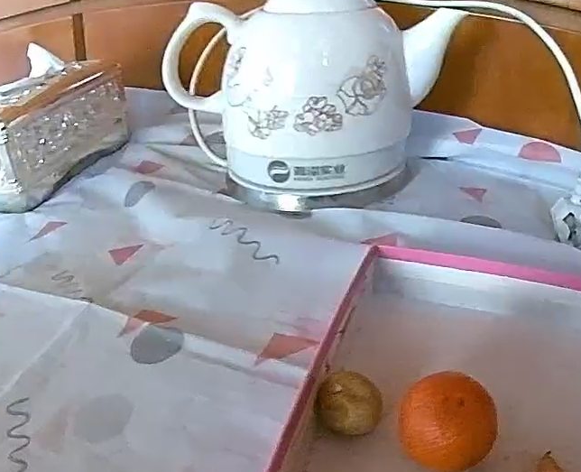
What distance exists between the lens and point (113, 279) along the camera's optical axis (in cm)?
34.2

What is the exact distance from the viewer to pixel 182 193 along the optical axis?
433 millimetres

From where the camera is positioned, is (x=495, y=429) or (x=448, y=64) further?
(x=448, y=64)

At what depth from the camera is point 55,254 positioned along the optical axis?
38.7 cm

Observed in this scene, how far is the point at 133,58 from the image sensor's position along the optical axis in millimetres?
656

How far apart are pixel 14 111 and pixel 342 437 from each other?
1.325 feet

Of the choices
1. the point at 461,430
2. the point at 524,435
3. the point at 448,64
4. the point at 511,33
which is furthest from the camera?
the point at 448,64

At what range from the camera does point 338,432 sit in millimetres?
213

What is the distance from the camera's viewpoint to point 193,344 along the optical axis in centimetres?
27.6

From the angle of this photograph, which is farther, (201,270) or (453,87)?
(453,87)

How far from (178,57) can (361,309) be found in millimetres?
267

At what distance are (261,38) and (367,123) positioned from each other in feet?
0.322

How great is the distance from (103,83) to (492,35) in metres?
0.363

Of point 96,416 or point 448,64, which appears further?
point 448,64

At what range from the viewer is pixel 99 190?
1.553 feet

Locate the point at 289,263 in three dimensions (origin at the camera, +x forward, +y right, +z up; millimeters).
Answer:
(328, -1, -16)

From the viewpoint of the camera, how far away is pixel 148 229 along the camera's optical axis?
0.394 metres

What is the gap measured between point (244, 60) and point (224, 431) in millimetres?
263

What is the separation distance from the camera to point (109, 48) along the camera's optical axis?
66.6cm

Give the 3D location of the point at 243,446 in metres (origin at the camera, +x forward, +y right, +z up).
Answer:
(0.216, -0.021, -0.085)

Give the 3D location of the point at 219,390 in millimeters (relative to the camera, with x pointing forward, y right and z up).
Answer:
(246, -34, -69)

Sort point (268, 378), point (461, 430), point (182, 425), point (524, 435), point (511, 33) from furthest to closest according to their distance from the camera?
point (511, 33), point (268, 378), point (182, 425), point (524, 435), point (461, 430)

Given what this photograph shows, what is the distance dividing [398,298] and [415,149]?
226mm
